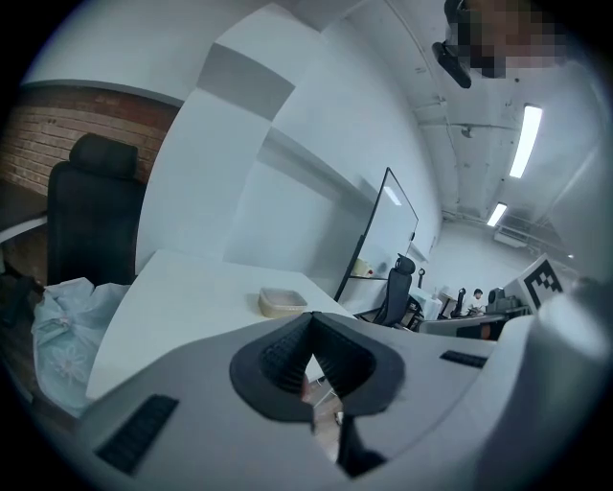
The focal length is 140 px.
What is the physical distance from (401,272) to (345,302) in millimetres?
792

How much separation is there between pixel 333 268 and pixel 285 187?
2.885 feet

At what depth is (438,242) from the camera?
3860 mm

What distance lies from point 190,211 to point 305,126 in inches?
28.69

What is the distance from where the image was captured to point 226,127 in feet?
1.52

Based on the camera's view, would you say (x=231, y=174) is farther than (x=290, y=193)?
No

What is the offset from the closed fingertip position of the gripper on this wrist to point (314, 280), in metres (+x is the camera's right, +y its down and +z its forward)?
(0.052, 0.280, 1.175)

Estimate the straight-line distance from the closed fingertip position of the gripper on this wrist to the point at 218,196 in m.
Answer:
0.64

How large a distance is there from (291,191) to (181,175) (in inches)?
24.89

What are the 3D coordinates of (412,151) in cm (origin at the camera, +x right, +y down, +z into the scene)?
(136.1, -121.3, 144.9)

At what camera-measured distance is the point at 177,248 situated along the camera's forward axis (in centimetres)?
50.1

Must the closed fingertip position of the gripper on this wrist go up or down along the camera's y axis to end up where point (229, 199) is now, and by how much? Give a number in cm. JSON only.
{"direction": "up", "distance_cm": 24.6}

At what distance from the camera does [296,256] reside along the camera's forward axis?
109.6 centimetres

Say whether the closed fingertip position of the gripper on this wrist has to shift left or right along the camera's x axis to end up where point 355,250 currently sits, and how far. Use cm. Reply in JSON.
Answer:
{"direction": "right", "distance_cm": 33.2}

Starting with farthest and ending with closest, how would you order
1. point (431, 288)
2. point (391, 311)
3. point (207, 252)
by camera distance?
1. point (431, 288)
2. point (391, 311)
3. point (207, 252)

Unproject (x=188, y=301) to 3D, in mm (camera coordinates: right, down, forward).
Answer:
(-321, 155, 307)

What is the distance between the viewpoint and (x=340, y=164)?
2.900ft

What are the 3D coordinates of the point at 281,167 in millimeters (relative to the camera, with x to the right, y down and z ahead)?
(-168, -478, 831)

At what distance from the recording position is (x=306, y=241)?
1111 millimetres

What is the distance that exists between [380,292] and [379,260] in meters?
1.38

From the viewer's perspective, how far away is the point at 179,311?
0.26 metres

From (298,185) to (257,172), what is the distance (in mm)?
286

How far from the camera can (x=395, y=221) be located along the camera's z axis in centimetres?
121.0

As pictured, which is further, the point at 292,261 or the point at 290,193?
the point at 292,261

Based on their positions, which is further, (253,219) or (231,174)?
(253,219)

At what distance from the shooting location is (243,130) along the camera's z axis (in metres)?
0.51

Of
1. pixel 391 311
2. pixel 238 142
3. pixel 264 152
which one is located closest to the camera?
pixel 238 142
